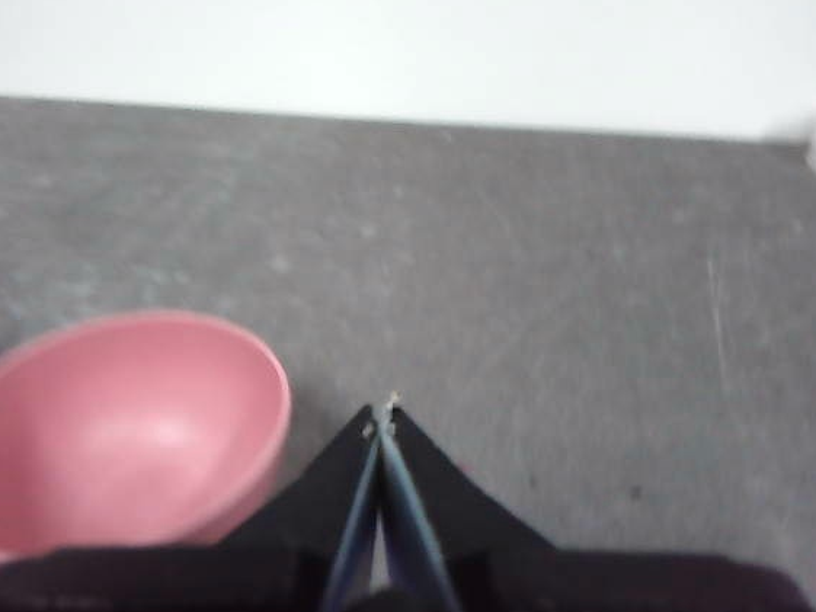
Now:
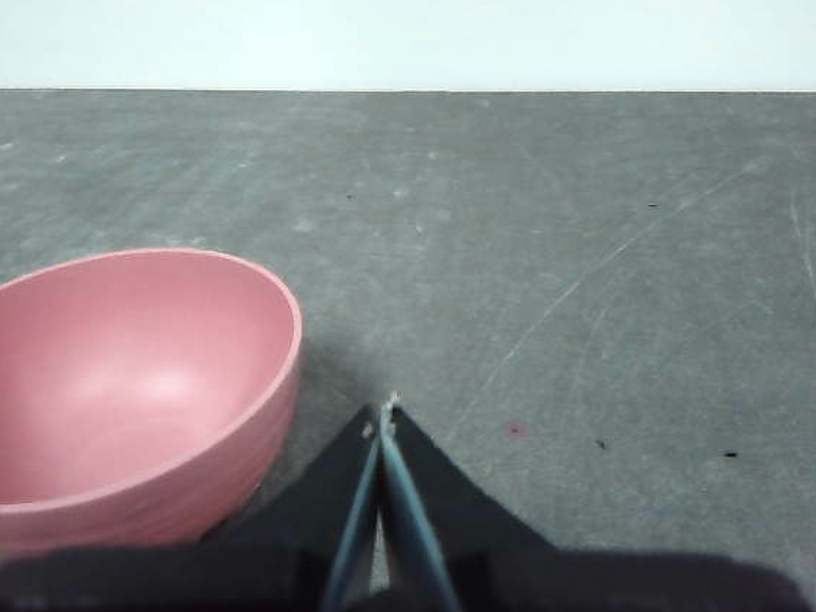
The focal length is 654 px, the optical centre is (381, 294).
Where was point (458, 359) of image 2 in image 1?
[417, 402]
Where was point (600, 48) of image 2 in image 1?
[553, 90]
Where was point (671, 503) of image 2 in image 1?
[584, 535]
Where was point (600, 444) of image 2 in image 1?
[531, 482]
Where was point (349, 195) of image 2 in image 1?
[322, 232]
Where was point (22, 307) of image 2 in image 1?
[42, 362]
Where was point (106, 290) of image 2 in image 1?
[114, 344]
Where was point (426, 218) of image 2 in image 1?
[392, 260]
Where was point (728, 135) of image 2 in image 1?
[661, 182]
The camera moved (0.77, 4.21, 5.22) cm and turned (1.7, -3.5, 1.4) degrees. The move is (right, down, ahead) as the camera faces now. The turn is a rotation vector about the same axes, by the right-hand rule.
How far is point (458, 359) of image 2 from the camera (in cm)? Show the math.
Match in image 1: (417, 402)
Lens distortion: small
With the camera's turn undone = (417, 402) rotated by (-1.7, 3.5, -1.4) degrees = (460, 421)
Parallax in y = 421 - 359 = 62 px
Pixels from centre = 421 - 294 = 127 px
Depth = (focal length · move down - pixels from centre · move ahead) / parallax = (654 · 4.21 - 127 · 5.22) / 62 = (2753.34 - 662.94) / 62 = 2090.4 / 62 = 33.7 cm
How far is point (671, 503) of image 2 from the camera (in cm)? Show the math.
Match in image 1: (584, 535)
Lens distortion: small
With the camera's turn undone = (584, 535) rotated by (-1.7, 3.5, -1.4) degrees = (638, 557)
Parallax in y = 557 - 503 = 54 px
Pixels from centre = 557 - 294 = 263 px
Depth = (focal length · move down - pixels from centre · move ahead) / parallax = (654 · 4.21 - 263 · 5.22) / 54 = (2753.34 - 1372.86) / 54 = 1380.48 / 54 = 25.6 cm
